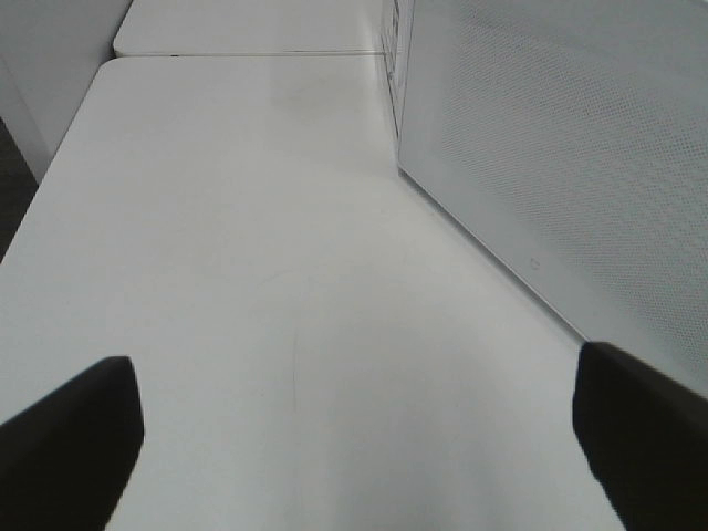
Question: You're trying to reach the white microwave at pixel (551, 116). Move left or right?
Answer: right

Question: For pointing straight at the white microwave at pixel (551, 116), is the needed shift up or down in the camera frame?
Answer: up

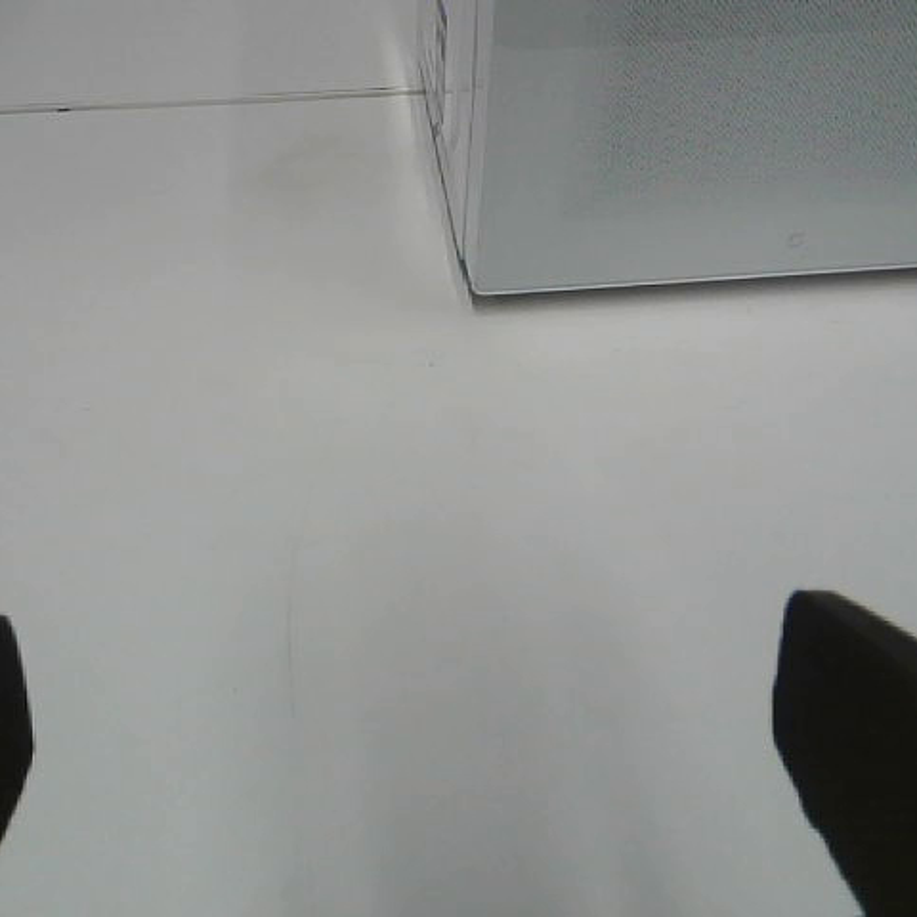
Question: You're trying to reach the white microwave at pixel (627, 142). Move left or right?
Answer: right

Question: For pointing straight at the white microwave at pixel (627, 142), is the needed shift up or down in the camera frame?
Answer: up

